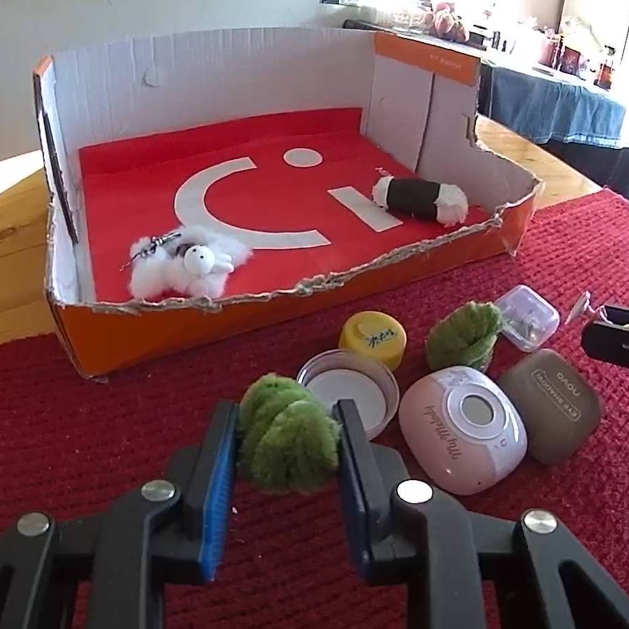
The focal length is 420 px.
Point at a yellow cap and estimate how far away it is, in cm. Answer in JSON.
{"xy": [373, 338], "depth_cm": 18.4}
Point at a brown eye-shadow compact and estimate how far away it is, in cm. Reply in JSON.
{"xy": [554, 407], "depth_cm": 15.0}
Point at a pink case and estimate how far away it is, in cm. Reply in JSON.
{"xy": [464, 428], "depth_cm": 13.7}
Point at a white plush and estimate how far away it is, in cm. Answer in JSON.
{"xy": [189, 269], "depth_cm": 19.5}
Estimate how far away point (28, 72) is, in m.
0.939
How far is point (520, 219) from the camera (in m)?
0.226
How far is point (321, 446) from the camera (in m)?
0.099
